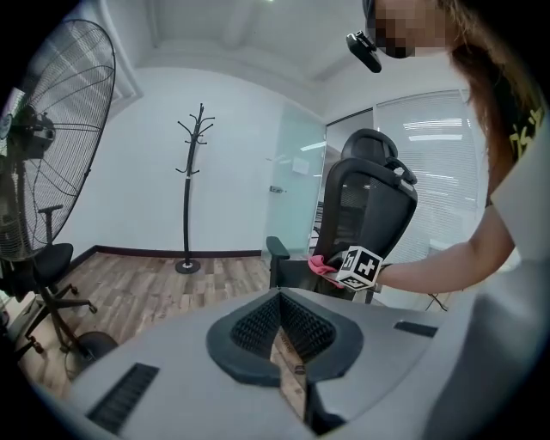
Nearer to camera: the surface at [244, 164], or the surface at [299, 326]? the surface at [299, 326]
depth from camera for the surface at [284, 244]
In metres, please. roughly 2.01 m
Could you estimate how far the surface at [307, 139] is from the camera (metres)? roughly 1.78 m
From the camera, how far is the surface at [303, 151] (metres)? roughly 1.80 m
